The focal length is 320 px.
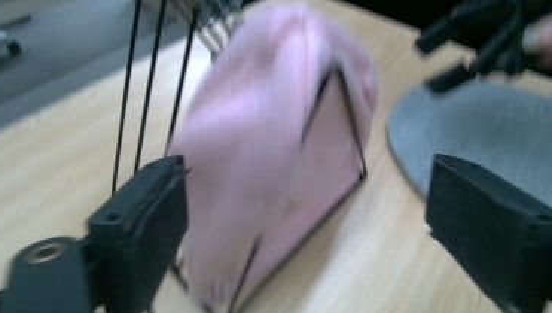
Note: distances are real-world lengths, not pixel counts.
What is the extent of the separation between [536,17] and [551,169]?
165 mm

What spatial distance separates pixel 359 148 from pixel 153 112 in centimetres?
25.4

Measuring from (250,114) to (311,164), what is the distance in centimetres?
8.8

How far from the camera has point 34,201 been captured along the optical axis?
304mm

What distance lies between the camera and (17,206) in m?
0.30

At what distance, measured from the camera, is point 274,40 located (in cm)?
13.7

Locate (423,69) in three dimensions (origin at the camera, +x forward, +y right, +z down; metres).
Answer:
(0.449, 0.205, -0.121)

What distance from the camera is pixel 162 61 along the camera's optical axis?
1.486 ft

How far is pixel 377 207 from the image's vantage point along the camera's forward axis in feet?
1.00

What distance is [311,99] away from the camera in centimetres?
13.0

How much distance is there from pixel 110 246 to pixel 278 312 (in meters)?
0.21

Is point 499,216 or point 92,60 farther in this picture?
point 92,60

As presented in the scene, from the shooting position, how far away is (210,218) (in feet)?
0.55

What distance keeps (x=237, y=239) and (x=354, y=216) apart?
158mm

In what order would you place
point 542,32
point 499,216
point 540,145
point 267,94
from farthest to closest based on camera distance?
1. point 540,145
2. point 542,32
3. point 267,94
4. point 499,216

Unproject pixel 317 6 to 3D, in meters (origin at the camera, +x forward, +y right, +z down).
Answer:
(0.565, 0.073, -0.263)

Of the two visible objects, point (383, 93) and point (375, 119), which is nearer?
point (375, 119)

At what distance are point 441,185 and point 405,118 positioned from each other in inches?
12.32

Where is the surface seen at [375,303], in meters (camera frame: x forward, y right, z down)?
(0.250, 0.077, 0.113)

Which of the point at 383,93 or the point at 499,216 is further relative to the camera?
the point at 383,93

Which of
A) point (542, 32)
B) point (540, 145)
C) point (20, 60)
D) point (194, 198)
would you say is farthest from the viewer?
point (20, 60)

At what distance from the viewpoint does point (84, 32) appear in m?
1.60

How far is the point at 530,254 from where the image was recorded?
0.06 metres
